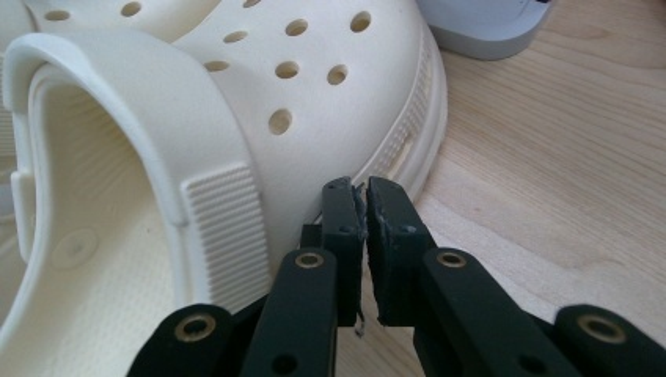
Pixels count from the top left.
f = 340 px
The distance between the lens and pixel column 655, row 183 is 132 mm.
For pixel column 255, row 270 versus pixel column 118, row 250, the deeper object is pixel column 118, row 250.
Measured from the camera, pixel column 234, row 198 is 76 mm away.
The camera is separated from pixel column 589, row 47 by 160 mm.
The picture puts pixel column 410, row 286 at a depth of 76 mm.
Pixel column 212, row 201 has a depth from the camera of 78 mm.
In the real scene, pixel column 234, row 198 and pixel column 410, row 286 are separated by 44 mm, point to point.
